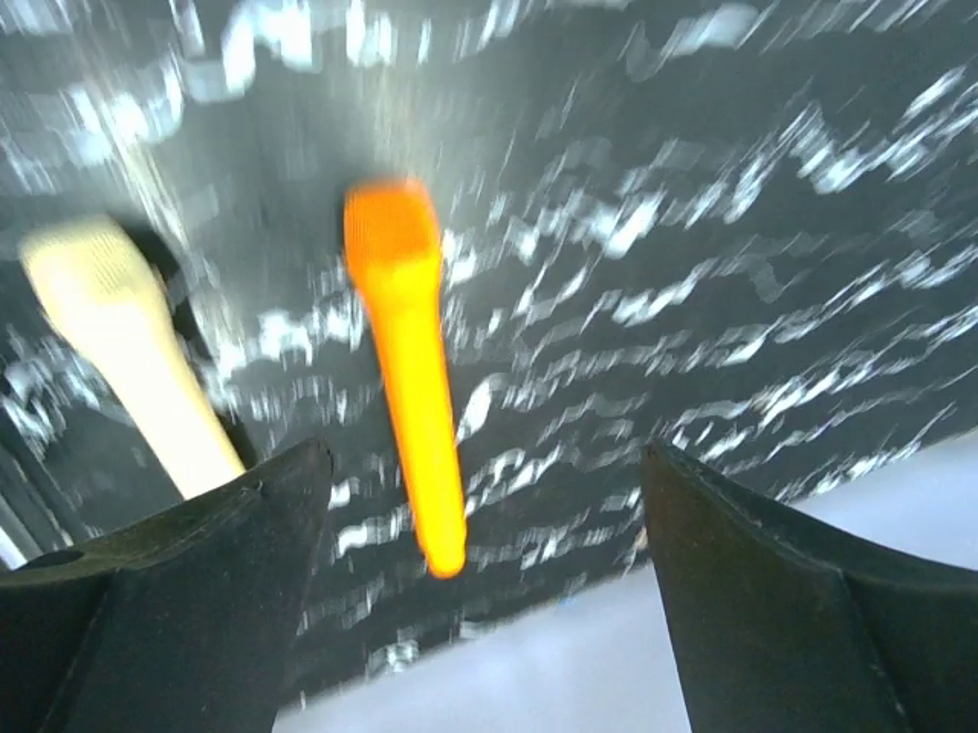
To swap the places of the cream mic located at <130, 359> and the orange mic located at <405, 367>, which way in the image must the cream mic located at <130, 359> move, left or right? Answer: right
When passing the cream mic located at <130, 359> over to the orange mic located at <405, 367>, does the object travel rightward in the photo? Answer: yes
